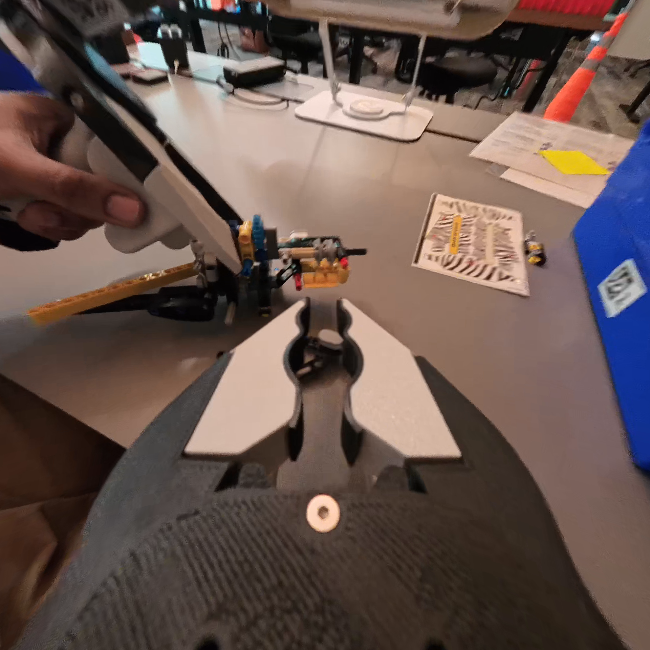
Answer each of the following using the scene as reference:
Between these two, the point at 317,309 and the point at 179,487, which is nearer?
the point at 179,487

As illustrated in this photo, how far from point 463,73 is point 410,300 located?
89.75 inches

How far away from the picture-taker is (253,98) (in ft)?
1.702

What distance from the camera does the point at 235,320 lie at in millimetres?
214

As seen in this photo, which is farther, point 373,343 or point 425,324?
point 425,324

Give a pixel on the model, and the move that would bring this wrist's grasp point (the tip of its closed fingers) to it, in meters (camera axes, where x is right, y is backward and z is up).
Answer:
[292,257], offset (-0.023, -0.036, 0.032)

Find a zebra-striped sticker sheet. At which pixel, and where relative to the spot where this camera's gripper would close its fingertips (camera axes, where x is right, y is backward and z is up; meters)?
(471, 242), offset (0.156, -0.137, 0.073)

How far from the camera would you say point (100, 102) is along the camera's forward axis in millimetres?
123

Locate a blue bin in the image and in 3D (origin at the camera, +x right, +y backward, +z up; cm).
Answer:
[619,281], at (23.5, -21.8, 3.5)

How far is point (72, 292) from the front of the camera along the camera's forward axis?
0.220 m

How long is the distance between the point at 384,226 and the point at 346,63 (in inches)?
158.94

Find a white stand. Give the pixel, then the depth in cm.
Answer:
(366, 116), 47.1 cm

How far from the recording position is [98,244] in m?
0.256

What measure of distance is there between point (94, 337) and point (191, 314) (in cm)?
8.0

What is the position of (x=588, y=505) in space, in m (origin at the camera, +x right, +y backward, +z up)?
(0.147, -0.152, -0.101)

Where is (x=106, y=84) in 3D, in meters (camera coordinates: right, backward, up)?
(-0.114, -0.142, 0.125)

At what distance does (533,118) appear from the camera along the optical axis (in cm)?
53.2

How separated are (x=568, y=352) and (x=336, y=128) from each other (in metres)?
0.459

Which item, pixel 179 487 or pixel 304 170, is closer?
pixel 179 487

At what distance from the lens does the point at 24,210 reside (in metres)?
0.156

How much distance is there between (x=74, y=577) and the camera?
45 millimetres
